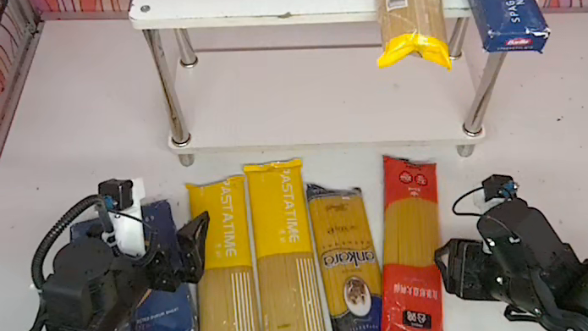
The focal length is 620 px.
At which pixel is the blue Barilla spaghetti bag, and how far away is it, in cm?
(513, 27), 68.9 cm
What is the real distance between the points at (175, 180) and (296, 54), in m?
0.294
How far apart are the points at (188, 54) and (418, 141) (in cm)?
40.9
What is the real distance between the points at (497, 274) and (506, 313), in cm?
4.7
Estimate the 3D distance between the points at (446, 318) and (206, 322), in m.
0.332
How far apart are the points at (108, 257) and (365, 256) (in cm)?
40.8
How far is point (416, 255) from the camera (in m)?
0.891
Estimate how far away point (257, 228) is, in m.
0.929
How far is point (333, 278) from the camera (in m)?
0.870
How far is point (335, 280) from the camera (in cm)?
86.8
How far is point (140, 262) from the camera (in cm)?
67.9
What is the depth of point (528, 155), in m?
1.037
